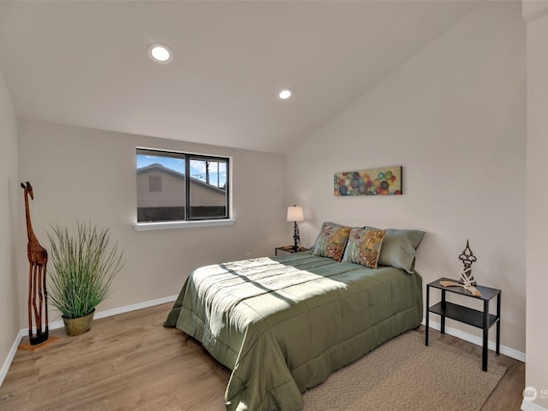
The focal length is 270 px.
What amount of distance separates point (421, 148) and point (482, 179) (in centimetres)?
67

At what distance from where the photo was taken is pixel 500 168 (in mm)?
2310

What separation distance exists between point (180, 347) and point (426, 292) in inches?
93.9

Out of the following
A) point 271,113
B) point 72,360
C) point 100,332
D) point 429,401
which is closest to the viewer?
point 429,401

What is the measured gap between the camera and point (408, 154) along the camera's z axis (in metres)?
2.99

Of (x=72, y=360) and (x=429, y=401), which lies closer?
(x=429, y=401)

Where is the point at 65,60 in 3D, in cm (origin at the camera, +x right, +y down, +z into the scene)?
(-164, -115, 225)

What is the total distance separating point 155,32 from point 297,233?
308cm

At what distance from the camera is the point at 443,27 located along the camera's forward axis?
2603mm

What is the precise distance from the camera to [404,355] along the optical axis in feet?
7.41

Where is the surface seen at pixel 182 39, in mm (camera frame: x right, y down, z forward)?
(-734, -1343, 2258)

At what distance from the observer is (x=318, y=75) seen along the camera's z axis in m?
2.95

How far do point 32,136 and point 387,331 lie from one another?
154 inches

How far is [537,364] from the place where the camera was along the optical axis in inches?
63.0

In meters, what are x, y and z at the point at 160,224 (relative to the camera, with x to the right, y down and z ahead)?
(-1.40, 0.24, 3.48)

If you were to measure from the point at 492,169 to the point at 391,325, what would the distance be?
167 cm

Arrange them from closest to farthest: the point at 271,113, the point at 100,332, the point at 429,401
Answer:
the point at 429,401 → the point at 100,332 → the point at 271,113

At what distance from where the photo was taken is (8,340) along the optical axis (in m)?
2.33

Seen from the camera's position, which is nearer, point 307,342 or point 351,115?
point 307,342

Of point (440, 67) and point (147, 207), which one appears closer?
point (440, 67)

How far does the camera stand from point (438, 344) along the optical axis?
244 cm

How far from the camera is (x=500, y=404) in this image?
170 centimetres

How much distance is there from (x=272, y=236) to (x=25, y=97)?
131 inches
